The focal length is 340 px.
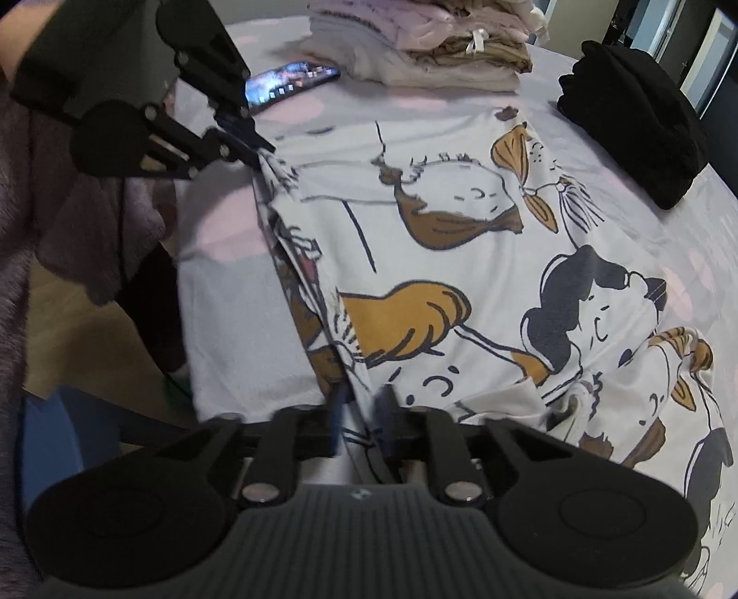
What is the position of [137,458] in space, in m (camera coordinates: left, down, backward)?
(0.049, 0.032, -0.058)

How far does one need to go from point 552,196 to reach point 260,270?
244 mm

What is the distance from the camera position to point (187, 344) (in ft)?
0.63

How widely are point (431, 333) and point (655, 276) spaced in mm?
206

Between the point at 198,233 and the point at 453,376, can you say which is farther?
the point at 198,233

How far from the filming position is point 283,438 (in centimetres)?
7.8

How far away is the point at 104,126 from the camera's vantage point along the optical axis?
12.5cm

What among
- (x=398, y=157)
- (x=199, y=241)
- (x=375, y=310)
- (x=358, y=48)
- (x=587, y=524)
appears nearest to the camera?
(x=587, y=524)

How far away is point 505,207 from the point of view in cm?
24.0

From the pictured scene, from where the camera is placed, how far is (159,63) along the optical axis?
0.440ft

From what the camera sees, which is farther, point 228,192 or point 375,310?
point 228,192

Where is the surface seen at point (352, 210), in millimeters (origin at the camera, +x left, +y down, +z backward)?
(7, -67, -225)

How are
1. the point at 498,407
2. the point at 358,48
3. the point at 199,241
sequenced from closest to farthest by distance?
the point at 498,407 → the point at 199,241 → the point at 358,48

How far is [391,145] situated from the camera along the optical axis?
270 millimetres

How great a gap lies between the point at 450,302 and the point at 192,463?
16.4 centimetres

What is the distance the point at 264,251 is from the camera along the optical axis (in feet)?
0.72

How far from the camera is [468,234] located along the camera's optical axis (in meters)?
0.22

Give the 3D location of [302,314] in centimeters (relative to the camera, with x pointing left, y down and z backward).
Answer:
(3.4, 0.2, -19.3)

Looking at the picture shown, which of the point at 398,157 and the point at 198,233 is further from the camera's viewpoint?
the point at 398,157

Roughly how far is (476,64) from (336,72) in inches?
7.25

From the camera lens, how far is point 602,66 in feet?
0.98

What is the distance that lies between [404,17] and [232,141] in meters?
0.26

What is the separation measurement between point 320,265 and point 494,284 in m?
0.11
